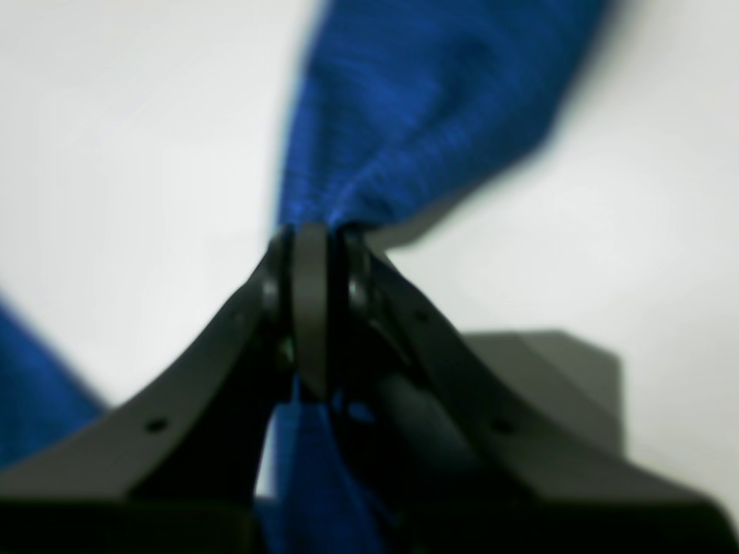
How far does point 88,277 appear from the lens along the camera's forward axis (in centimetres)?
18.6

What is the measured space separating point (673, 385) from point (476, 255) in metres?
0.055

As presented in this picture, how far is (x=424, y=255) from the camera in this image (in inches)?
4.82

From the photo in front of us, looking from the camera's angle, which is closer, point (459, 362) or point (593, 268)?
point (459, 362)

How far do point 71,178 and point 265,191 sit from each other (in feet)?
0.361

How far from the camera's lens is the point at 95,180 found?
0.604 ft

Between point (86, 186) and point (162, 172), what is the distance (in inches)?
1.92

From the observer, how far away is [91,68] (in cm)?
18.8

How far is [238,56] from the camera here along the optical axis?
15.6cm

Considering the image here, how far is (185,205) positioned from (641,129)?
151 millimetres

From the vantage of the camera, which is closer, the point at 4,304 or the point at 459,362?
the point at 459,362

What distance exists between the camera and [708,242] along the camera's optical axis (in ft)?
0.329

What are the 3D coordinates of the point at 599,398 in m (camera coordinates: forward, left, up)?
(0.106, -0.056, -0.030)

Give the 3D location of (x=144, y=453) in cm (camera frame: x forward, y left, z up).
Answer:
(5.1, 2.8, -2.2)

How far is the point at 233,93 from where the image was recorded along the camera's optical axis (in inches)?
6.14

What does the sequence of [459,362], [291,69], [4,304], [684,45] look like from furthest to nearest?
[4,304] > [291,69] > [684,45] > [459,362]

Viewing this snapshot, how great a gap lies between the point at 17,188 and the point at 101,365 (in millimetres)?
108

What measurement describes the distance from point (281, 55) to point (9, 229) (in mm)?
176

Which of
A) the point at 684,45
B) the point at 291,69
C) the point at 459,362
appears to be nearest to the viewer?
the point at 459,362

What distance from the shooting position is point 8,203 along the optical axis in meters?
0.211

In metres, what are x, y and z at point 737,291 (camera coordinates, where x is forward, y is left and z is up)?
(0.098, -0.083, -0.003)

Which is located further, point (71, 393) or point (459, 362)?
point (71, 393)

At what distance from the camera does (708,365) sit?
98 millimetres
